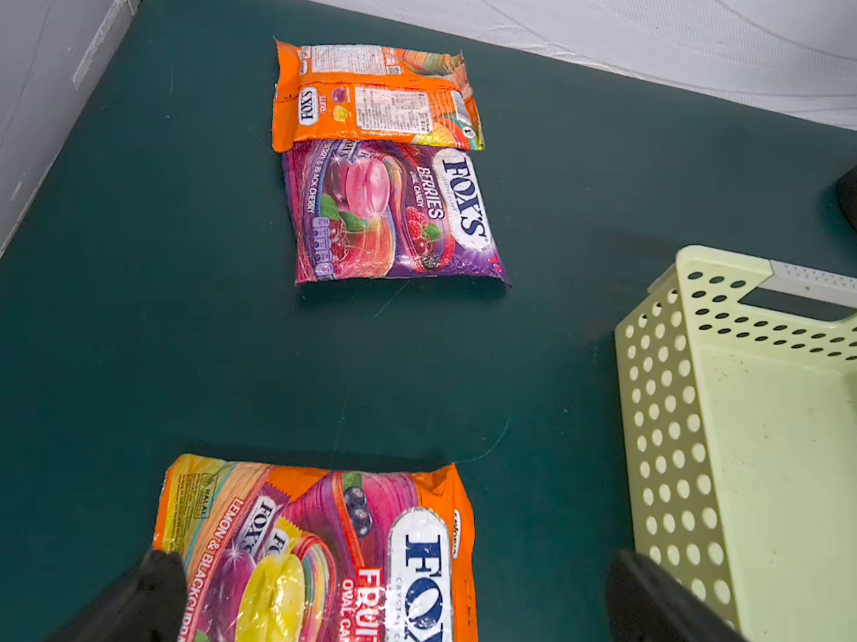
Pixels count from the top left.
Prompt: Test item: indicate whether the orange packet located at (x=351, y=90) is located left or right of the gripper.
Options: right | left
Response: left

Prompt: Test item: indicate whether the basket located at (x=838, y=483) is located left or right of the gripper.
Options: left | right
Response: right

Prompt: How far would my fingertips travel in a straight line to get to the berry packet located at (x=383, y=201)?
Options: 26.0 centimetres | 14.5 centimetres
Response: 26.0 centimetres

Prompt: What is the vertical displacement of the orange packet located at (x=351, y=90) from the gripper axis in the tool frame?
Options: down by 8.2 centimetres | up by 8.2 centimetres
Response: up by 8.2 centimetres

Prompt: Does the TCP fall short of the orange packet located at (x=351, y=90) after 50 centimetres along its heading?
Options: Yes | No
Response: No

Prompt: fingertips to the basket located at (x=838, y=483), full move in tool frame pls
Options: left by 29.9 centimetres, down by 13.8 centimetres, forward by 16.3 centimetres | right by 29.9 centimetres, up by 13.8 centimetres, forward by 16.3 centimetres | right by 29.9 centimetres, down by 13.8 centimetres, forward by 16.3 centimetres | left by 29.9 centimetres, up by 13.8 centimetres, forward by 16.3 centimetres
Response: right by 29.9 centimetres, down by 13.8 centimetres, forward by 16.3 centimetres

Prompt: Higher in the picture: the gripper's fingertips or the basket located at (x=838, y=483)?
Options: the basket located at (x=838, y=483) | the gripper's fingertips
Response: the basket located at (x=838, y=483)

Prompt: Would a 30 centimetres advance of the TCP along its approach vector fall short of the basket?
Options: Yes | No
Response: No

